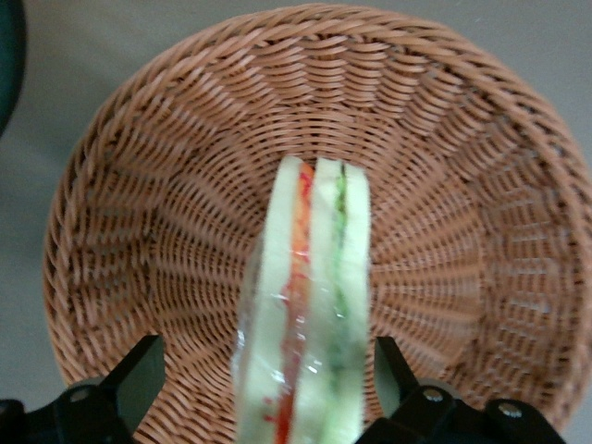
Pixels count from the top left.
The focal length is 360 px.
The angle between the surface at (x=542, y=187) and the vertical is 26°.
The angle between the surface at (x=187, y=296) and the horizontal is 2°.
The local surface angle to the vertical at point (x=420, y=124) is 32°.
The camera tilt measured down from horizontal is 82°.
